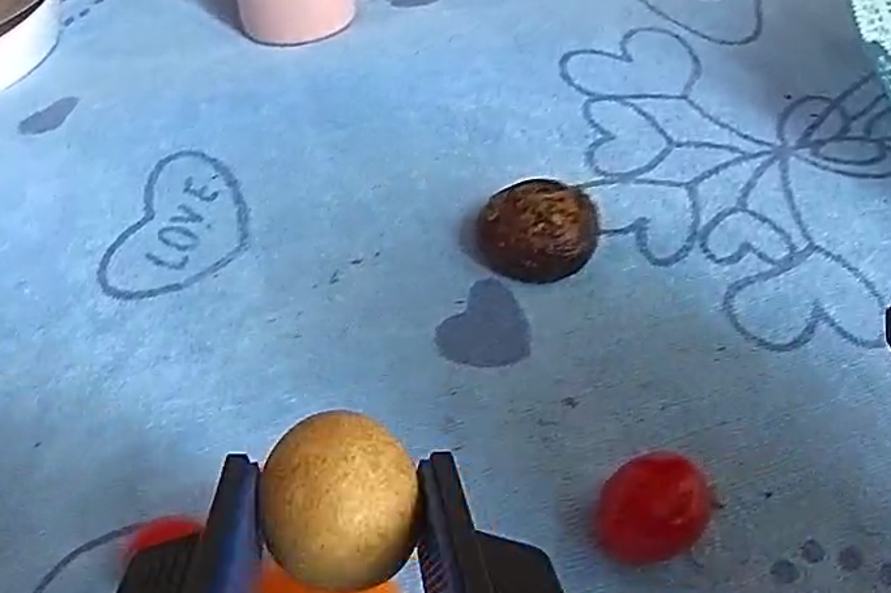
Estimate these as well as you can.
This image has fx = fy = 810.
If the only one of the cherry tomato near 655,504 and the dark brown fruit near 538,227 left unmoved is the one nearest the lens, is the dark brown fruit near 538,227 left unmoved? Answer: no
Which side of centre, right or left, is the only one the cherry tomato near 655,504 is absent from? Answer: left
